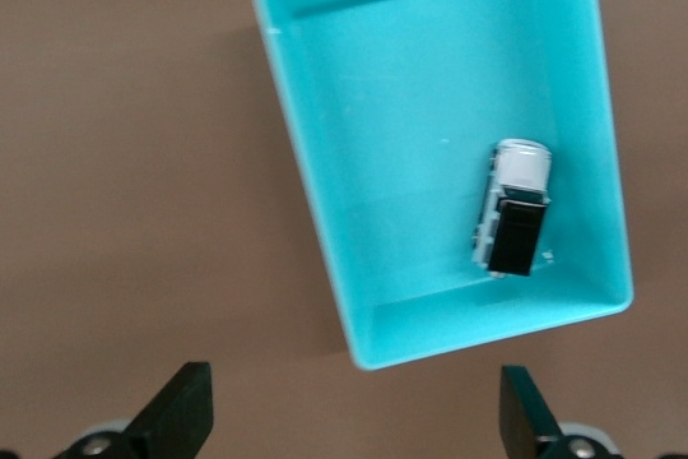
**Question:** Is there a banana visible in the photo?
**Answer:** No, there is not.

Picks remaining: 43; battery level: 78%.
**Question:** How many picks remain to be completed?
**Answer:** 43 picks

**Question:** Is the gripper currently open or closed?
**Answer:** The gripper is open, with its two fingers spread well apart.

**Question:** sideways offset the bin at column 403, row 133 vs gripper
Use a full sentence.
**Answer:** The horizontal offset in the image from the tool tip to the bin at column 403, row 133 is 0.9 inches to the right.

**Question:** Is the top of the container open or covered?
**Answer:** The top of the container is open.

